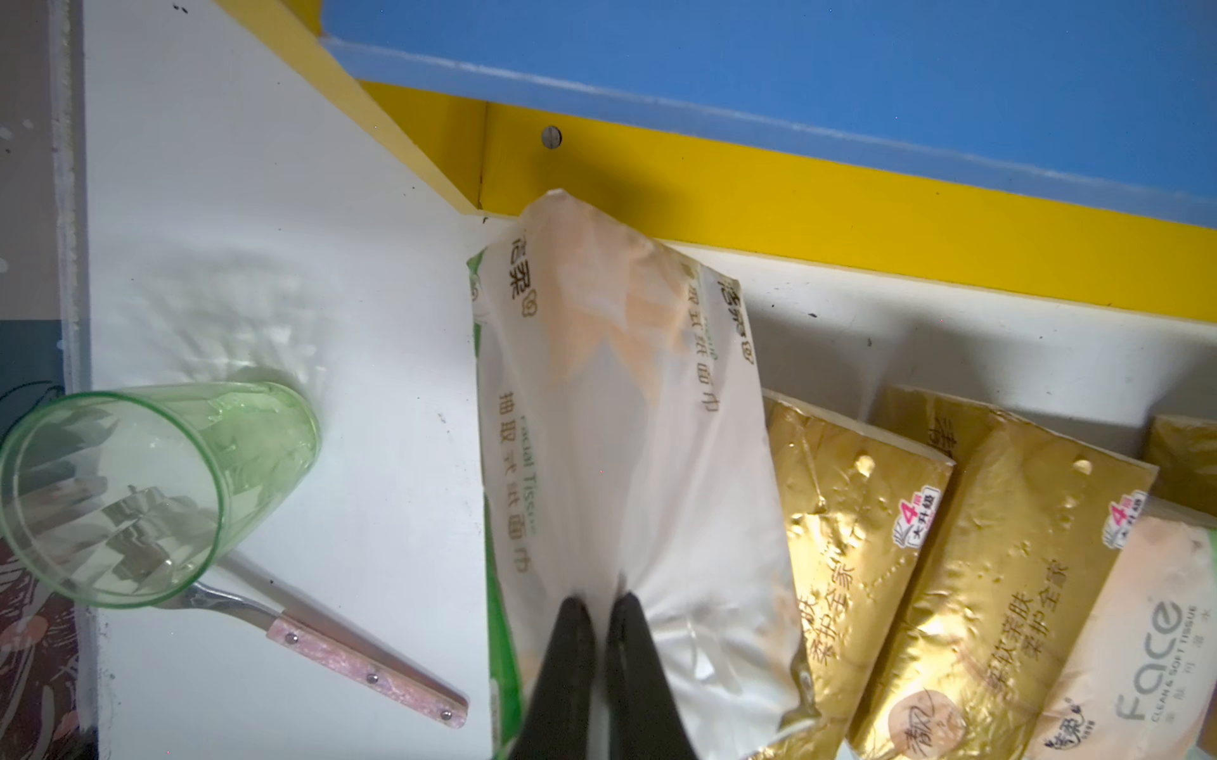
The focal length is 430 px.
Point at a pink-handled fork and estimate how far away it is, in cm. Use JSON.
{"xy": [369, 671], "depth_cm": 23.6}
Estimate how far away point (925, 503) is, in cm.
17.5
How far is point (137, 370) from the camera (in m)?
0.22
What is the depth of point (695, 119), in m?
0.09
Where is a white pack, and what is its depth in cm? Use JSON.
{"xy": [625, 428], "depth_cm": 9.9}
